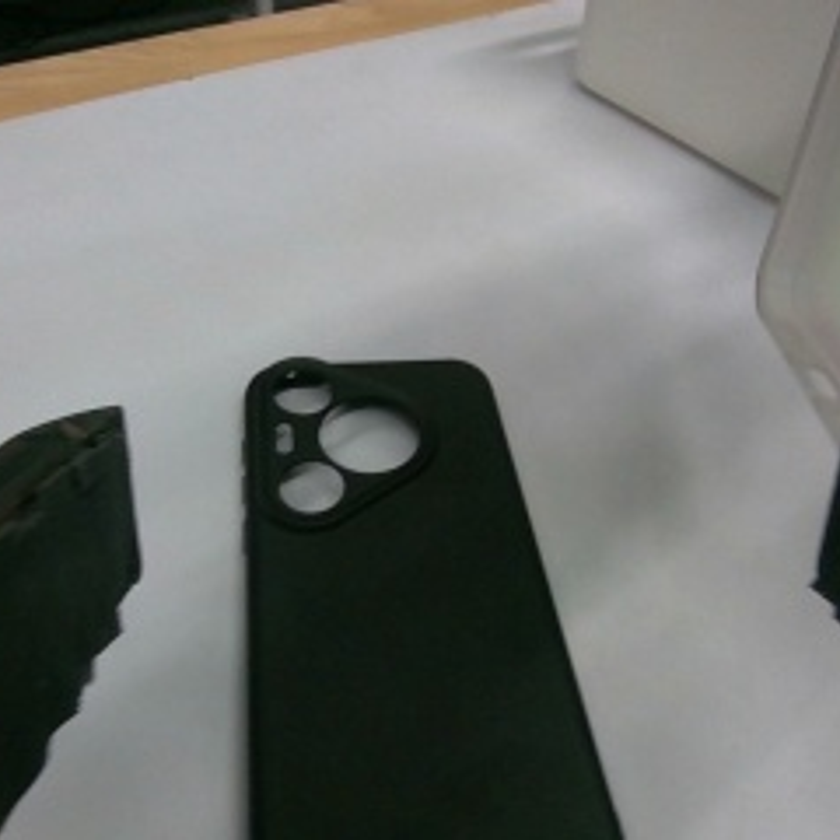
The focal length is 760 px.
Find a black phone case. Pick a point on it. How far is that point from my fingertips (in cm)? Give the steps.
Where the fingertips would meet: pixel (474, 471), depth ≈ 11.4 cm
Black phone case: pixel (421, 740), depth ≈ 16.8 cm
Ahead = object depth - fingertip depth = 16.8 - 11.4 = 5.4 cm
Right of the fingertips ≈ -0.7 cm
Down from the fingertips ≈ 6.3 cm
Straight-line distance = sqrt(ahead^2 + right^2 + down^2) = sqrt(5.4^2 + (-0.7)^2 + 6.3^2) = 8.3 cm
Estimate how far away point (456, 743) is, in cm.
16.8
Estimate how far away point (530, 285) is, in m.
0.29
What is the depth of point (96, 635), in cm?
8.0
